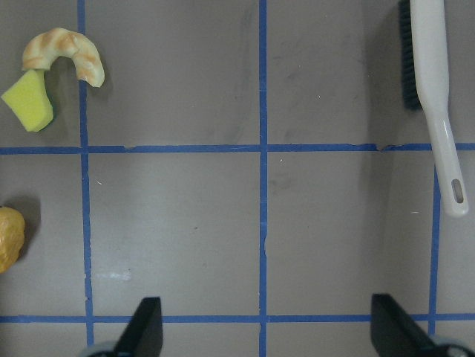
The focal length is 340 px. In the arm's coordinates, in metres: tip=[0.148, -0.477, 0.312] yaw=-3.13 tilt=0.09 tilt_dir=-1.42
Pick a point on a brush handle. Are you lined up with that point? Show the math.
Brush handle: pixel (450, 184)
Going straight down, the gripper lands at: (251, 219)
Gap right in the picture ≈ 0.227 m
Gap up in the picture ≈ 0.046 m
Picture right, in the arm's axes = (cos(yaw), sin(yaw)) = (cos(-3.13), sin(-3.13)) = (-1.000, -0.012)
Picture up, in the arm's axes = (-sin(yaw), cos(yaw)) = (0.012, -1.000)
Move = gap right · picture right + gap up · picture up = 0.227 · (-1.000, -0.012) + 0.046 · (0.012, -1.000) = (-0.226, -0.049) m
New position = tip + move = (0.148, -0.477) + (-0.226, -0.049) = (-0.078, -0.526) m
Length of the move = √((-0.226)² + (-0.049)²) = 0.231 m
Lined up (within 0.02 m)? 0.231 ≥ 0.02, so no
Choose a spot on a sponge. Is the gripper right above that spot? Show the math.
Sponge: pixel (27, 100)
Going straight down, the gripper lands at: (251, 219)
Gap right in the picture ≈ -0.288 m
Gap up in the picture ≈ 0.164 m
Picture right, in the arm's axes = (cos(yaw), sin(yaw)) = (cos(-3.13), sin(-3.13)) = (-1.000, -0.012)
Picture up, in the arm's axes = (-sin(yaw), cos(yaw)) = (0.012, -1.000)
Move = gap right · picture right + gap up · picture up = -0.288 · (-1.000, -0.012) + 0.164 · (0.012, -1.000) = (0.290, -0.161) m
New position = tip + move = (0.148, -0.477) + (0.290, -0.161) = (0.438, -0.638) m
Length of the move = √(0.290² + (-0.161)²) = 0.332 m
Lined up (within 0.02 m)? 0.332 ≥ 0.02, so no
